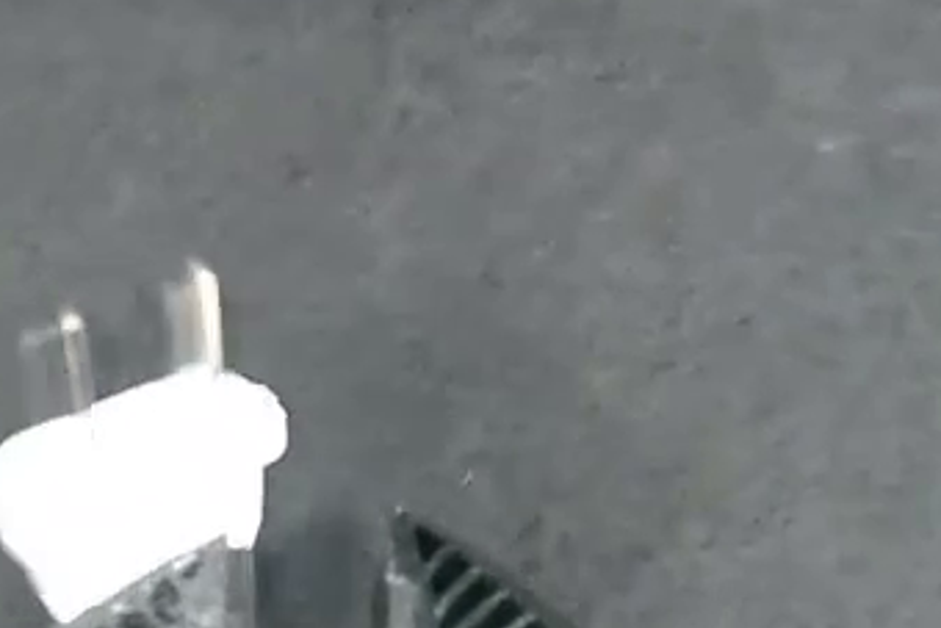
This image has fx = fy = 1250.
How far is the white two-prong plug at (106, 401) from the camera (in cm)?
11.6
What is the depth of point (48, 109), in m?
0.108
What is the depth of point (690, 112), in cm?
11.7
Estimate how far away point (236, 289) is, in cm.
11.6
